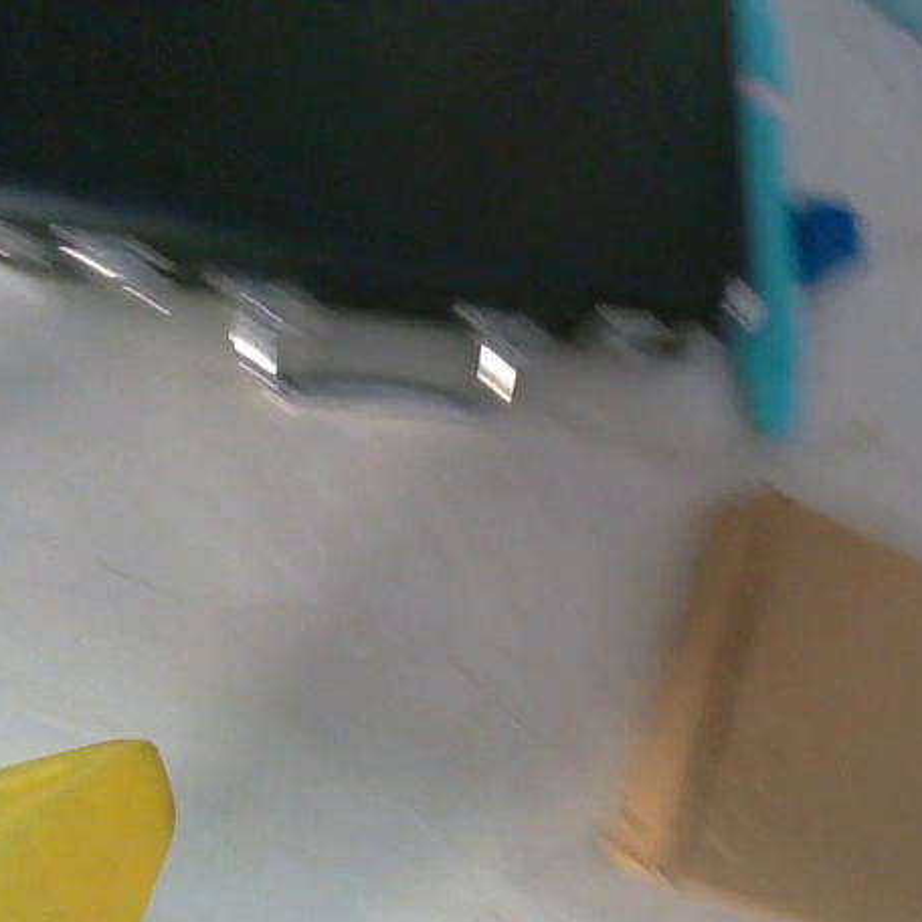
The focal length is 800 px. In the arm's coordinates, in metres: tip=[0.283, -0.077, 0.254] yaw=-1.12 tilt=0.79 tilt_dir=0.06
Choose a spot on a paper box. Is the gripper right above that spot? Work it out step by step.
Paper box: pixel (898, 749)
Going straight down, the gripper lands at: (349, 726)
Error right in the image ≈ 0.217 m
Error up in the image ≈ -0.012 m
Image right, in the arm's axes = (cos(yaw), sin(yaw)) = (cos(-1.12), sin(-1.12)) = (0.436, -0.900)
Image up, in the arm's axes = (-sin(yaw), cos(yaw)) = (0.900, 0.436)
Move = error right × image right + error up × image up = 0.217 × (0.436, -0.900) + (-0.012) × (0.900, 0.436) = (0.084, -0.201) m
New position = tip + move = (0.283, -0.077) + (0.084, -0.201) = (0.367, -0.278) m
Distance to move = √(0.084² + (-0.201)²) = 0.218 m
Lined up (within 0.02 m)? 0.218 ≥ 0.02, so no
